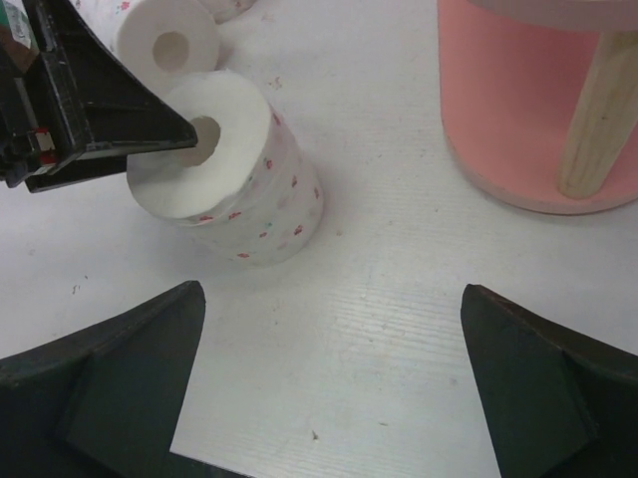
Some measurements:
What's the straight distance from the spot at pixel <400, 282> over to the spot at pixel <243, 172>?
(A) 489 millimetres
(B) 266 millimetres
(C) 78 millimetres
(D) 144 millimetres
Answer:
D
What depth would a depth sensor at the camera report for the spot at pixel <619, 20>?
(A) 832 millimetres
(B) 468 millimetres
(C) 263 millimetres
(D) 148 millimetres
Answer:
D
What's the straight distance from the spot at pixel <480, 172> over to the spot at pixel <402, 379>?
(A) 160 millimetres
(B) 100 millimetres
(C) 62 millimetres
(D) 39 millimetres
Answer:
A
